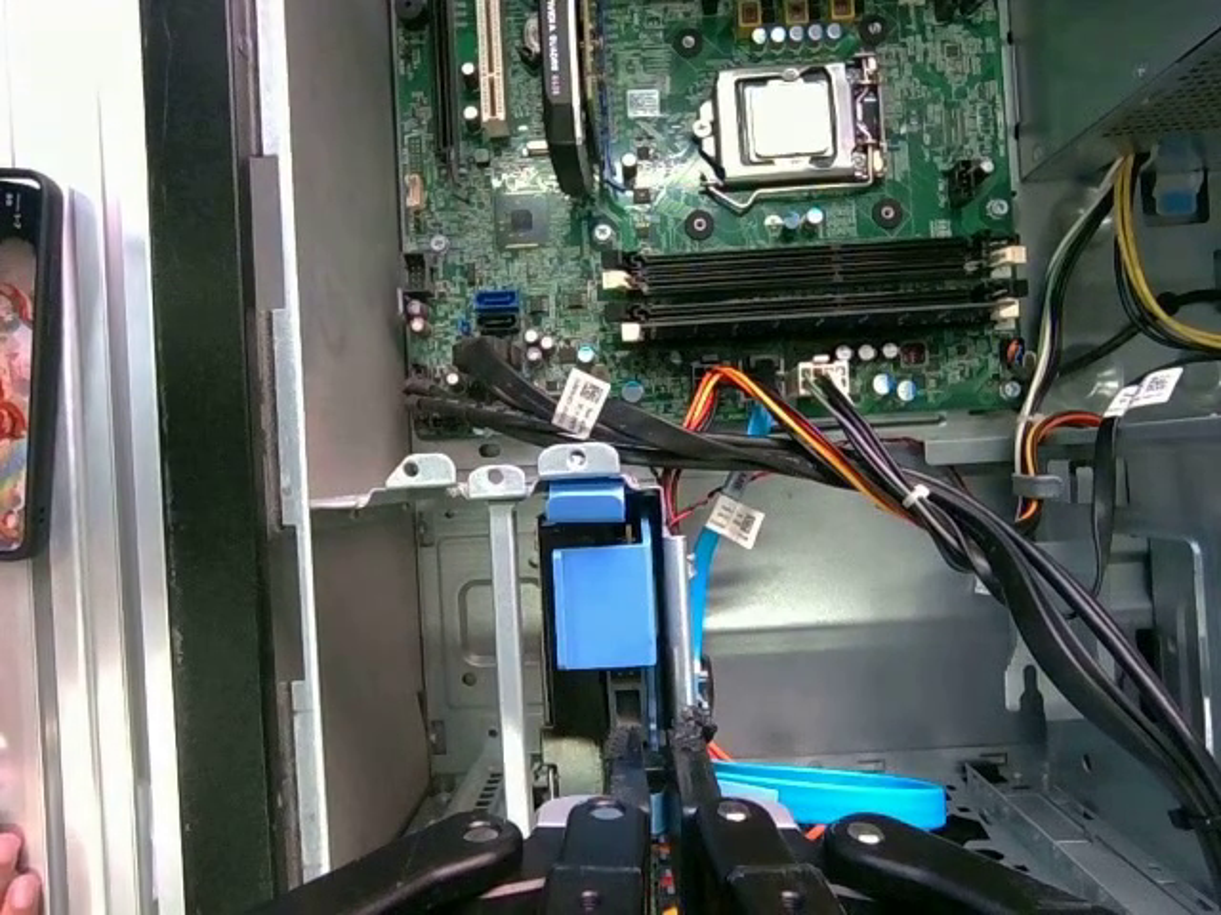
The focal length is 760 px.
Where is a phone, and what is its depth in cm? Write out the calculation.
Position in the image: (31, 201)
Edge pixels: (31, 172), (31, 555)
Size in pixels = 555 - 172 = 383 px
Actual size ≈ 16.3 cm
Distance = focal length × actual size / size in pixels = 760 × 16.3 / 383 = 32.3 cm
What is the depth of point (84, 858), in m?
0.328
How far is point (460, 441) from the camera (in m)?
0.312
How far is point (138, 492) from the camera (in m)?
0.326
